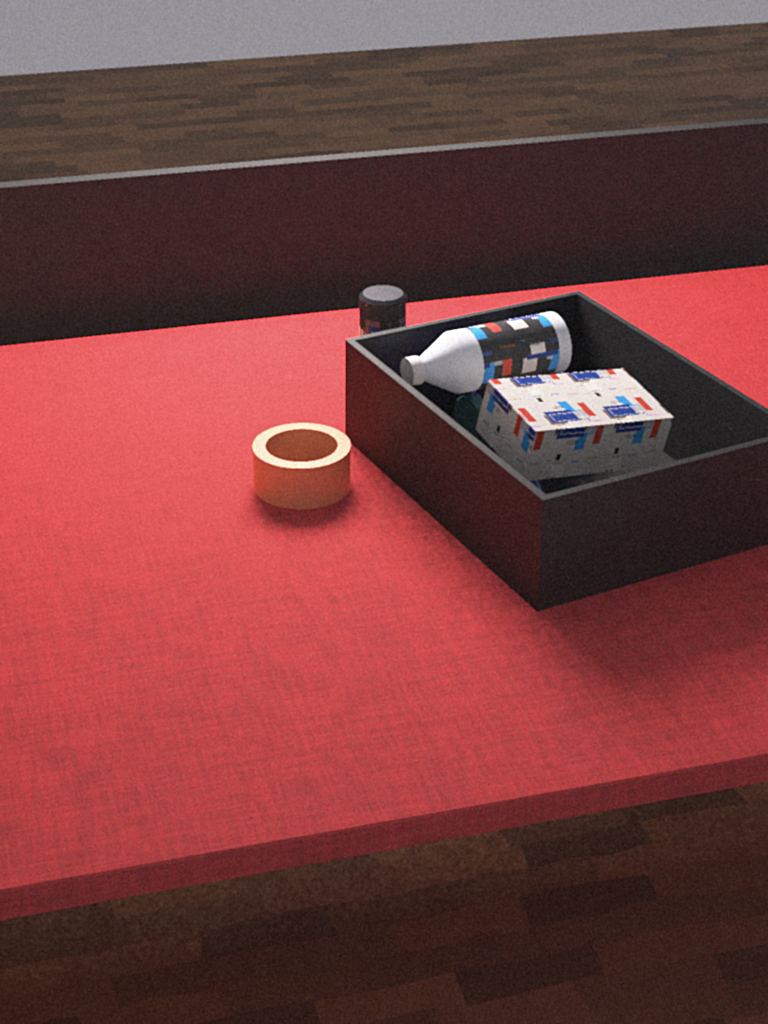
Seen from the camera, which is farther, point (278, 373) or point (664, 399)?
point (278, 373)

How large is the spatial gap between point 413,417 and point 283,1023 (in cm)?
91.4

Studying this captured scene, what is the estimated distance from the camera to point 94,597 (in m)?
1.702

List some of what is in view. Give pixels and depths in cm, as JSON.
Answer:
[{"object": "bottle", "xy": [492, 353], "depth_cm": 188.4}]

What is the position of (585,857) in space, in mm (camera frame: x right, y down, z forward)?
(292, 500, 2602)

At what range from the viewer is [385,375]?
1862 millimetres

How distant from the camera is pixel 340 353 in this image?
2189 millimetres

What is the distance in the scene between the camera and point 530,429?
1727 millimetres

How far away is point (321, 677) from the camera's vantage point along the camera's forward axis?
1589mm

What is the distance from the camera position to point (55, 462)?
6.359 feet

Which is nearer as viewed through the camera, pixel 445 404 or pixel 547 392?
pixel 547 392

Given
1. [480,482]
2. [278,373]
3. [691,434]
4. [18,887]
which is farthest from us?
[278,373]

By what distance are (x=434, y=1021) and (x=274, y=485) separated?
0.852 metres

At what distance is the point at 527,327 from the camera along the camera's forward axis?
1.911 metres

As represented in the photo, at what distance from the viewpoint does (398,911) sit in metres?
2.500

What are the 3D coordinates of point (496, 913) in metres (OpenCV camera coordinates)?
(0.156, 0.558, 2.498)

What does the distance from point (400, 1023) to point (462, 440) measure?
931 millimetres

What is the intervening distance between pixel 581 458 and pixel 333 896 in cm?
99.6
